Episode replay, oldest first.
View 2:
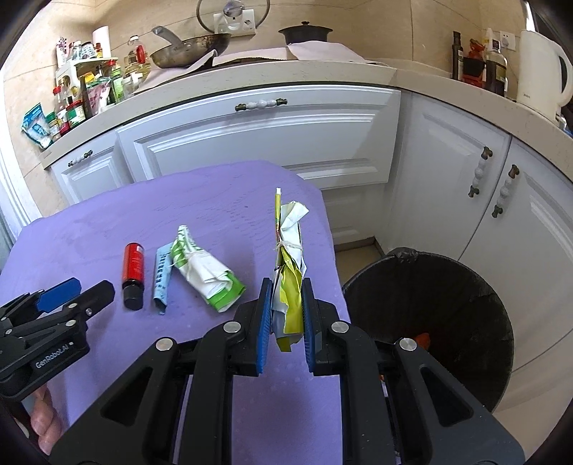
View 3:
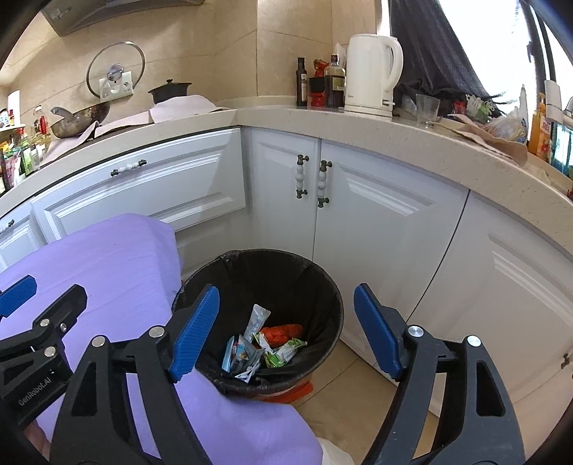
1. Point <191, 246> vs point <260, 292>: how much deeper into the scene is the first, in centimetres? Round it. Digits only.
39
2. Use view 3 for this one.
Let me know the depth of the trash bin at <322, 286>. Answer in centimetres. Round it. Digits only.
37
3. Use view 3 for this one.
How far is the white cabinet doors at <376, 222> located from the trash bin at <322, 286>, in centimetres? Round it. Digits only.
18
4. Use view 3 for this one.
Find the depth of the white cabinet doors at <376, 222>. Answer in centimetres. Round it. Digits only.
44
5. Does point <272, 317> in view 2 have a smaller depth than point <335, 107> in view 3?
yep
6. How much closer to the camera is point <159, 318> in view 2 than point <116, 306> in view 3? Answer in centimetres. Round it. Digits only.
5
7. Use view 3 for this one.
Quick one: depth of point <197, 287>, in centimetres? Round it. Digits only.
37
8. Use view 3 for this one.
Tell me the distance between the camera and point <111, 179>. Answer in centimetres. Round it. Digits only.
49
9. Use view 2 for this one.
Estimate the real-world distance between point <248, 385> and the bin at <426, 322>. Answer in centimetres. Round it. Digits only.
33
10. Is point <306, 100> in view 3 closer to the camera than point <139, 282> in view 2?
nope
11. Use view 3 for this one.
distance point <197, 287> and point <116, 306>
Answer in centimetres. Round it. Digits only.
17
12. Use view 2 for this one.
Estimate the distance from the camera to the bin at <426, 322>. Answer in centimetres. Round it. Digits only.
30
